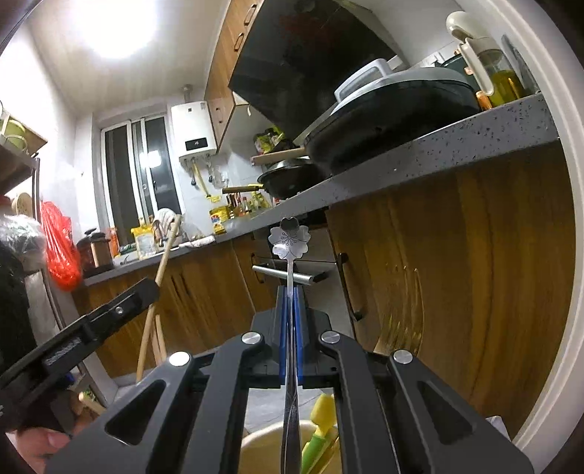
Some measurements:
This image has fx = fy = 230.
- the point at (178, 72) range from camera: 153 centimeters
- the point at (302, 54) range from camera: 78 centimeters
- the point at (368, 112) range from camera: 24 centimeters
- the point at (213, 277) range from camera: 138 centimeters
